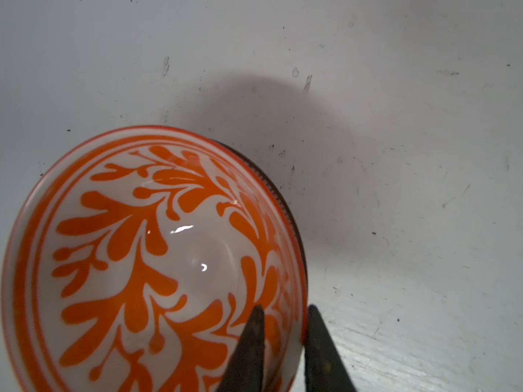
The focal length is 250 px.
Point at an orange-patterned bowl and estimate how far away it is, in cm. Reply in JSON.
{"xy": [147, 265], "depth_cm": 12.3}
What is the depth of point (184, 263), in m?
0.129
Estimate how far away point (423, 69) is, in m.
0.151
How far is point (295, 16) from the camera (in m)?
0.161
